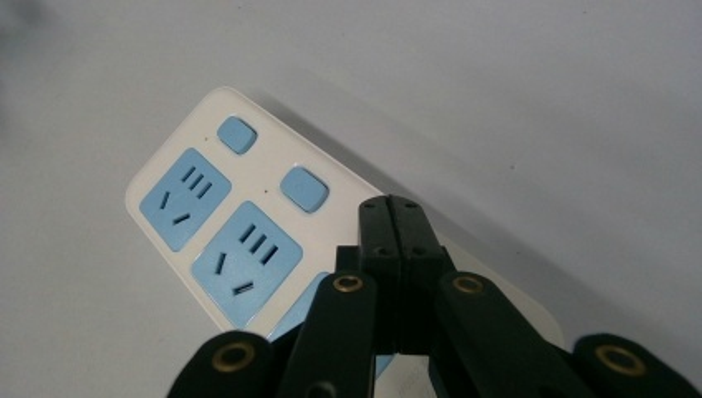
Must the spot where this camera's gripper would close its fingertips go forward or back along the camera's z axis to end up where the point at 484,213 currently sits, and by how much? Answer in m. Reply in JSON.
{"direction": "forward", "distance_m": 0.022}

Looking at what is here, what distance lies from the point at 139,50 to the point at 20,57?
5.34 inches

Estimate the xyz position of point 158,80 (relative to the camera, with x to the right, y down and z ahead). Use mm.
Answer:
(-120, -74, 223)

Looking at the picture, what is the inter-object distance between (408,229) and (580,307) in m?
0.07

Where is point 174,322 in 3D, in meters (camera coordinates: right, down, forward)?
(-0.079, 0.056, 0.161)

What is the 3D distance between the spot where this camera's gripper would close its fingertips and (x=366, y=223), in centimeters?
2.5

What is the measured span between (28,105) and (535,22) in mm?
333

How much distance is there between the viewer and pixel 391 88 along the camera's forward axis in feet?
0.54

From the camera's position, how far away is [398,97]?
16.3 centimetres

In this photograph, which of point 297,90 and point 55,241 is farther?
point 55,241

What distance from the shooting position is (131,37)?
0.25 m

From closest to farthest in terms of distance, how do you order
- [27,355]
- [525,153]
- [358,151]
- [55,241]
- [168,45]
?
1. [525,153]
2. [358,151]
3. [27,355]
4. [55,241]
5. [168,45]

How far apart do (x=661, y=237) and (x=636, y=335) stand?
32 millimetres

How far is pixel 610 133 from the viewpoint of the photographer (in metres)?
0.13

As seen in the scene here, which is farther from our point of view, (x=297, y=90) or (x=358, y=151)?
(x=297, y=90)

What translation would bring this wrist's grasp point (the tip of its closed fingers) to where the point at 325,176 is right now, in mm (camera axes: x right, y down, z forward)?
(-18, -14, 14)

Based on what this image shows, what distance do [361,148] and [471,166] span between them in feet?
0.15

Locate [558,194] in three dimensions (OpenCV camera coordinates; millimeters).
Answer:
(74, -1, 128)

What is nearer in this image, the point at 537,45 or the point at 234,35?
the point at 537,45

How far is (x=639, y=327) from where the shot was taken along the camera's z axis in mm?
108

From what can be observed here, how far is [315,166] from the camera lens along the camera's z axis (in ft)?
0.42

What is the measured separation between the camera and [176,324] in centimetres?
16.0

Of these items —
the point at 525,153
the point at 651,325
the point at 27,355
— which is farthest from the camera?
the point at 27,355

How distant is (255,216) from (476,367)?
96 millimetres

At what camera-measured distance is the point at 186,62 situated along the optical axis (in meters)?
0.22

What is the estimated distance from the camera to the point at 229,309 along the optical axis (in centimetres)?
12.1

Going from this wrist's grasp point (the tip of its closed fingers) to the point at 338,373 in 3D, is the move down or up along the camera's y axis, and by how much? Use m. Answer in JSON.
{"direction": "down", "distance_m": 0.017}
